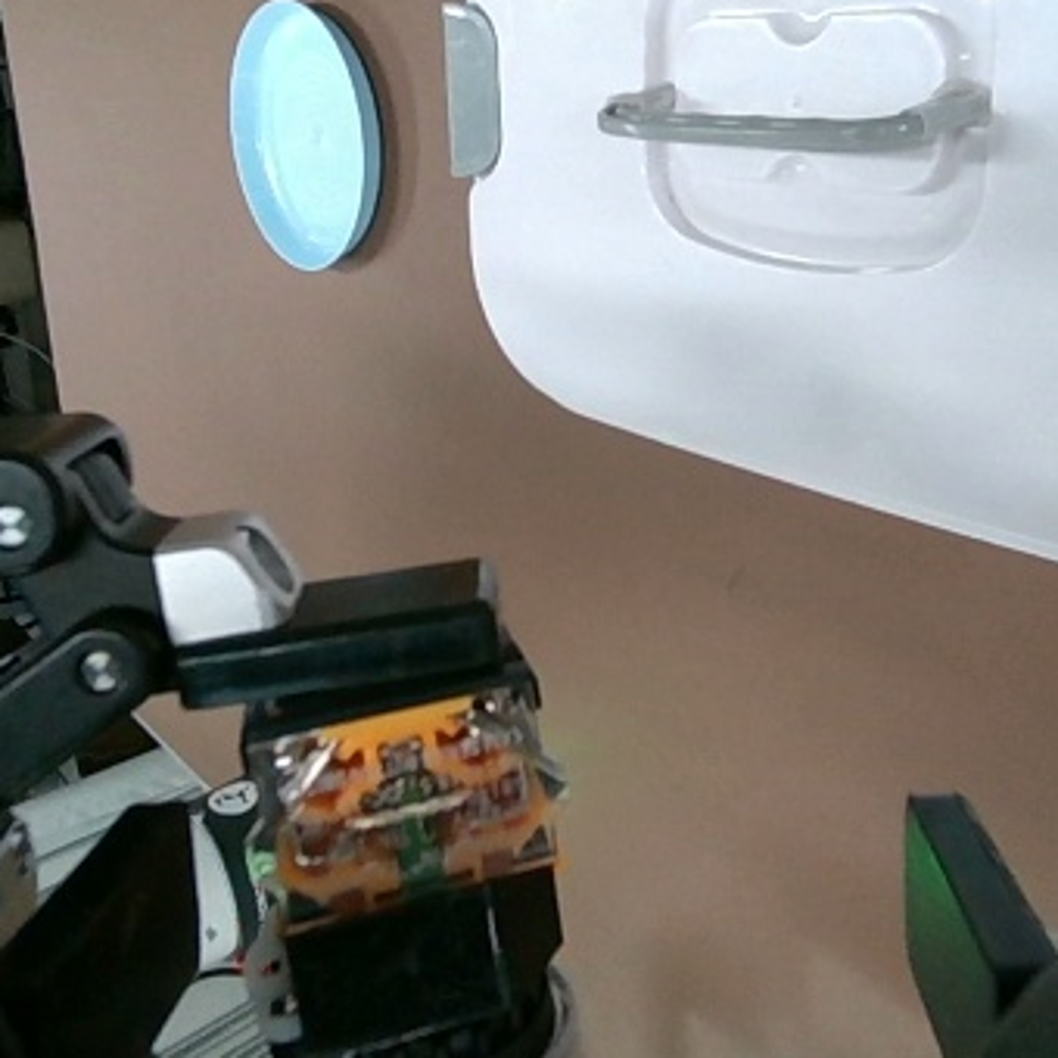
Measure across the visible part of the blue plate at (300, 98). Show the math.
True span ≈ 18.2 cm
Opposite edges: (296, 5), (316, 269)
Apparent span = √((316 − 296)² + (269 − 5)²) = 265 px
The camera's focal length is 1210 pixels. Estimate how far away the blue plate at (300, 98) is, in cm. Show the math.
Depth = focal length × true span / apparent span = 1210 × 18.2 / 265 = 83.1 cm
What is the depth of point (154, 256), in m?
1.12
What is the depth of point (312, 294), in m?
0.91
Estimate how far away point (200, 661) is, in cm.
17.9
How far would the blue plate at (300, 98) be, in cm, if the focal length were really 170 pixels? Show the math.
Depth = focal length × true span / apparent span = 170 × 18.2 / 265 = 11.7 cm
